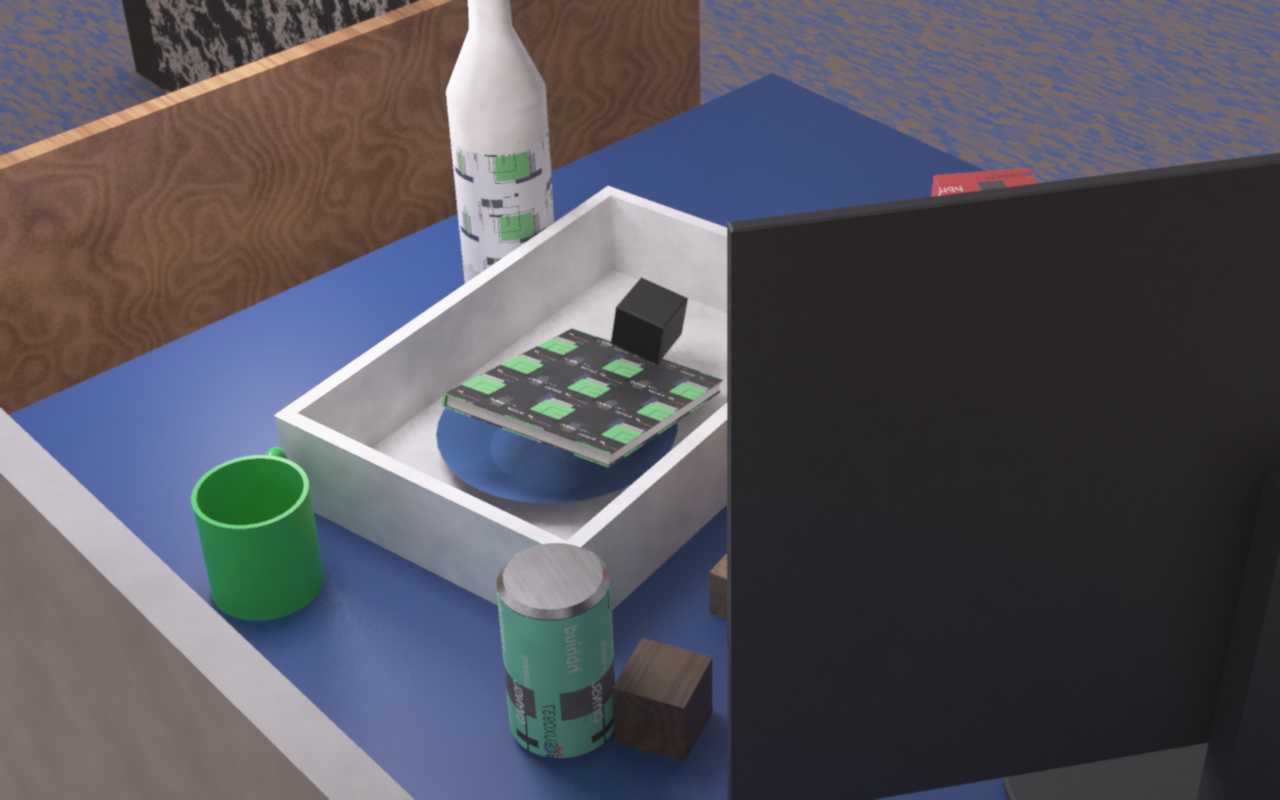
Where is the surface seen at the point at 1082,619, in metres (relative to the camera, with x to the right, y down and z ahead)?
(0.221, 0.109, 0.951)

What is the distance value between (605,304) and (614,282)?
0.110ft

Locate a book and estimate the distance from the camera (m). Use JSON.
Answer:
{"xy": [584, 396], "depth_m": 1.347}

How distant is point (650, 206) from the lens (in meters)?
1.532

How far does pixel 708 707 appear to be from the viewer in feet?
3.846

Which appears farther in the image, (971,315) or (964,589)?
(964,589)

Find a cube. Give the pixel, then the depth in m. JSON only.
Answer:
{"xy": [663, 699], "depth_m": 1.128}

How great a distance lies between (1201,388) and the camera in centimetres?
87.7

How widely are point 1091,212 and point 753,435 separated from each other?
0.569ft

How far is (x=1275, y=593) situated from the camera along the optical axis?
928 mm

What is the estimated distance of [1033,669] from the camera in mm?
965

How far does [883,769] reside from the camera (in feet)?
3.241

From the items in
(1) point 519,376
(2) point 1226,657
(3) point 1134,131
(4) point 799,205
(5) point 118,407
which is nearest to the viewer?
(2) point 1226,657

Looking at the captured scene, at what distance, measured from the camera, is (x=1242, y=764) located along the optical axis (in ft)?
3.280

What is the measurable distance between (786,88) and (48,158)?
2.321 ft

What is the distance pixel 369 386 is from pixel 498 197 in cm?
19.7

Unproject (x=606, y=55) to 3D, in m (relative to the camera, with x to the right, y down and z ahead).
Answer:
(-0.033, -0.340, 1.884)

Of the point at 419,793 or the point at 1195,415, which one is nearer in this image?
the point at 1195,415

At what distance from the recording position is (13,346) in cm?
157.1
